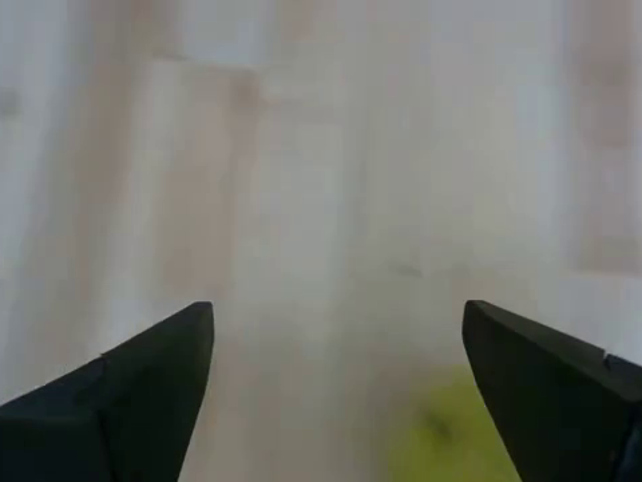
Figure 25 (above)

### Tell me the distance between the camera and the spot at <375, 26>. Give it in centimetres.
19.3 centimeters

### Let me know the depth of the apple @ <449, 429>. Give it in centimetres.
16.7 centimeters

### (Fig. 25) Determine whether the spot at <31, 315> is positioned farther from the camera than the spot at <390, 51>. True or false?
false

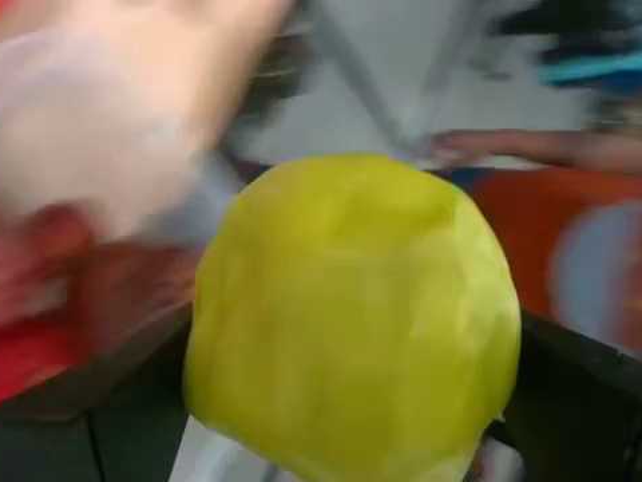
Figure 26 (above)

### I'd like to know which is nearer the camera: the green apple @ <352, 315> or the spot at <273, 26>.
the green apple @ <352, 315>

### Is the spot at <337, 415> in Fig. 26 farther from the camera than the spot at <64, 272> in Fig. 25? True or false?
false

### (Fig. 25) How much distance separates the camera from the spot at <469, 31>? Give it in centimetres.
19.7 centimeters

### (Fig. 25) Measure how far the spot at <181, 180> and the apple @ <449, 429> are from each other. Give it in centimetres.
14.4 centimeters

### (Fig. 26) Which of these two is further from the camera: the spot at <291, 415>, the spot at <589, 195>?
the spot at <589, 195>

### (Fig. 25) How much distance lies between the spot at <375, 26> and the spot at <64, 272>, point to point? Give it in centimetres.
16.6 centimeters

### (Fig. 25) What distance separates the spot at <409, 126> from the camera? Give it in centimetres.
18.6 centimeters

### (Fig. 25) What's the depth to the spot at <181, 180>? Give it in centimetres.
17.4 centimeters

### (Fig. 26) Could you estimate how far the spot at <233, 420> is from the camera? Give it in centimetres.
7.9 centimeters

